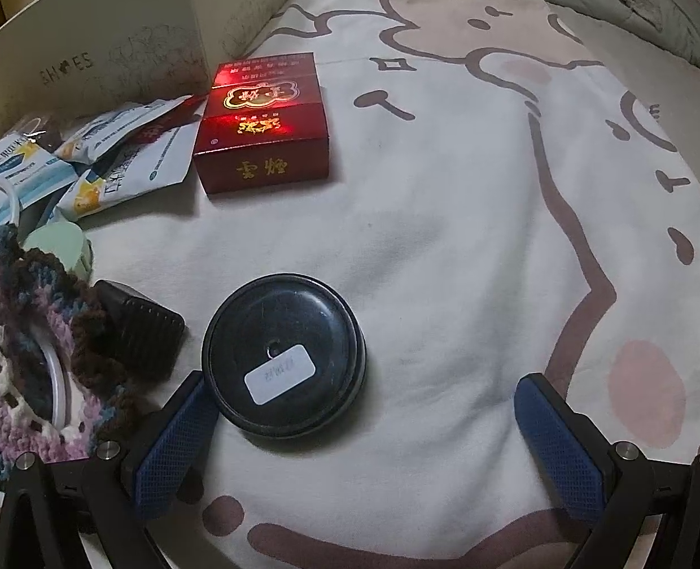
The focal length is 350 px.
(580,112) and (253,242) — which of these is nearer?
(253,242)

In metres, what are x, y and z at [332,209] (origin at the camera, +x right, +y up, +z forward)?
(-0.007, 0.029, 0.132)

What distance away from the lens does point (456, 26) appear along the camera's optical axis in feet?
0.845

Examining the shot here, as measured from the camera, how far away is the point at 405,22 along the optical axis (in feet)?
0.844

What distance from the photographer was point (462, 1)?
0.288 meters

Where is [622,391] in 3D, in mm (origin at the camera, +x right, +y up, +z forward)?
(94, -38, 90)

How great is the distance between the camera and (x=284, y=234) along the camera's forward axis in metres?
0.127

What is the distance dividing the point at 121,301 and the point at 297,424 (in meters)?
0.063

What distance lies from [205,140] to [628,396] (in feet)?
0.614

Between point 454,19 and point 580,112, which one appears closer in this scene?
point 580,112

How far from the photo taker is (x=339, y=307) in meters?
0.096

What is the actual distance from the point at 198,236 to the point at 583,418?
0.469 feet

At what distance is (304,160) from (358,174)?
24 mm

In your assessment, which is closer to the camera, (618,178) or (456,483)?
(456,483)

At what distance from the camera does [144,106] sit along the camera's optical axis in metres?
0.154

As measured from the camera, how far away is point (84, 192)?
0.404 feet

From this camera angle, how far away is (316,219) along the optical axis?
13.0 cm

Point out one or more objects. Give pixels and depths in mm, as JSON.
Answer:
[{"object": "round black tin", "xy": [285, 354], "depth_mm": 90}, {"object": "glossy red carton", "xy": [262, 127], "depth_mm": 127}]
